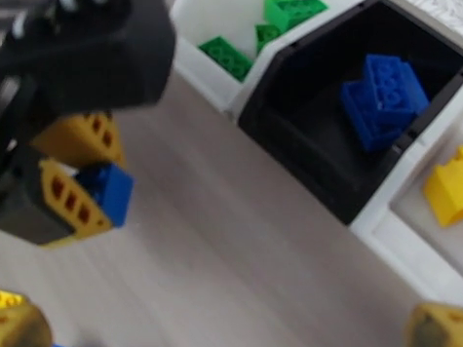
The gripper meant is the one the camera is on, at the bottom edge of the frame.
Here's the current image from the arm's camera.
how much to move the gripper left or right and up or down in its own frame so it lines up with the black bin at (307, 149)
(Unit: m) 0.051 m to the right / 0.058 m down
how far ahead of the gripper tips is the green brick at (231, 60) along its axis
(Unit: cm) 30.7 cm
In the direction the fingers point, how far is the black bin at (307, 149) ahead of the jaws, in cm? 19.4 cm
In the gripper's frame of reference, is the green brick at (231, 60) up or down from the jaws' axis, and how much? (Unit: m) 0.028 m down
